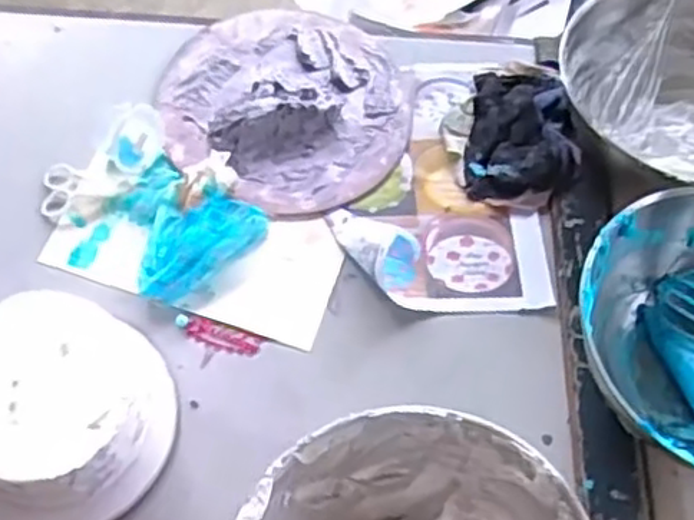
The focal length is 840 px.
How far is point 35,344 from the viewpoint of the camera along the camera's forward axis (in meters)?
0.61

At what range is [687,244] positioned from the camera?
721mm

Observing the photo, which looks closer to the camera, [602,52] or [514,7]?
[602,52]

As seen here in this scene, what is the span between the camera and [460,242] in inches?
30.24

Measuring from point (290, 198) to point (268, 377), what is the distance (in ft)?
0.56

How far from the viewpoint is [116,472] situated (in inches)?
24.68

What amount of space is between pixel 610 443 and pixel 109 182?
48.8cm

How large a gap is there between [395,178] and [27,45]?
1.279 feet

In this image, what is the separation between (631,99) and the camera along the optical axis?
0.81 meters

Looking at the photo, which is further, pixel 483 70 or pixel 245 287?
pixel 483 70

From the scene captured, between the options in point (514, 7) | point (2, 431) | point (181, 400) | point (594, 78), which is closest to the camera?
point (2, 431)

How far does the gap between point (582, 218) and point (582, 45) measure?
16.8 centimetres

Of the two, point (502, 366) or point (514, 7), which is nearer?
point (502, 366)

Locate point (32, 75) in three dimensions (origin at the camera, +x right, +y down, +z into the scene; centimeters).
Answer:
(-31.1, -18.3, 82.0)

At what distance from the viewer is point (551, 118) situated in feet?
2.66

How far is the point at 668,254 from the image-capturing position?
71.8 cm

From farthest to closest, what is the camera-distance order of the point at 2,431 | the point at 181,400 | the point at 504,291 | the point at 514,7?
the point at 514,7, the point at 504,291, the point at 181,400, the point at 2,431

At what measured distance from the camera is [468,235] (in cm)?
77.3

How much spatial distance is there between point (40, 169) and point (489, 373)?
0.45 m

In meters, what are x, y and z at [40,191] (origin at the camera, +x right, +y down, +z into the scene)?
(-0.282, -0.063, 0.762)

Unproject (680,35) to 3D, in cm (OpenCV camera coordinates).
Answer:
(31.9, -21.6, 84.1)

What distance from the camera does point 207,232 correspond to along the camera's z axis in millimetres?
723

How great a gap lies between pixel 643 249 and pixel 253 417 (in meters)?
0.35
